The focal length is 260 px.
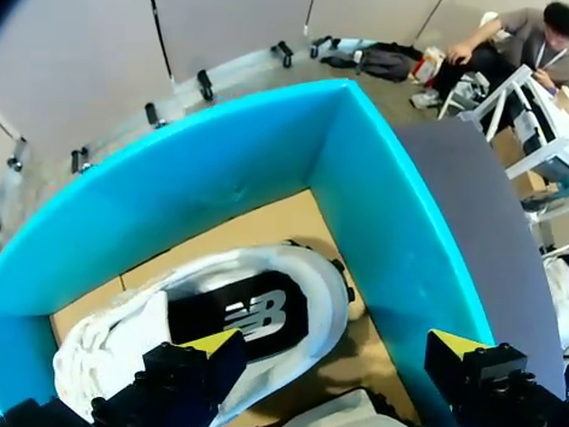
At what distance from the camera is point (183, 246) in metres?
0.222

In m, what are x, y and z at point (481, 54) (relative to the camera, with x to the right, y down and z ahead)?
(0.970, -0.913, 0.854)

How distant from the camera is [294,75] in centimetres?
134.1

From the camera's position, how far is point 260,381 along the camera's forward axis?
0.389 feet

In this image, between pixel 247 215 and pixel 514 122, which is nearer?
pixel 247 215

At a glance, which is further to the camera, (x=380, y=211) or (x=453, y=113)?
(x=453, y=113)

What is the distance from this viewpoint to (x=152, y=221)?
0.165m

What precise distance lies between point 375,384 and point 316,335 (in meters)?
0.154

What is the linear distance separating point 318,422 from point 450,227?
10.00 inches

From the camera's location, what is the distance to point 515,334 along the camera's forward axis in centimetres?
20.4

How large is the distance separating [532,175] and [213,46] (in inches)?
60.65

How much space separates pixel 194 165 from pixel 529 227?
17.88 inches

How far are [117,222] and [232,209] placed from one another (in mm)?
97

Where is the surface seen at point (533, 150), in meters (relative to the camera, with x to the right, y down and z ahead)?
(0.888, -0.279, 0.577)

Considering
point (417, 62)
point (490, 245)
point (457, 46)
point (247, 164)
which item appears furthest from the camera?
point (417, 62)

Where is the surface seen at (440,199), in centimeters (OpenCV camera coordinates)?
(18.6, -2.1, 26.5)

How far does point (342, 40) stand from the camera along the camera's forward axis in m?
1.445

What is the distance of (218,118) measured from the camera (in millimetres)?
111

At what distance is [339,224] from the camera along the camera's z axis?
0.202 metres

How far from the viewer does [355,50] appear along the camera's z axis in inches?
57.48

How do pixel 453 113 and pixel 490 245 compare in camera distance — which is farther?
pixel 453 113

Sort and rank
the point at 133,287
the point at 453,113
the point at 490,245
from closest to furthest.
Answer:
the point at 133,287 < the point at 490,245 < the point at 453,113

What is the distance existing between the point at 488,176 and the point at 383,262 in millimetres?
283
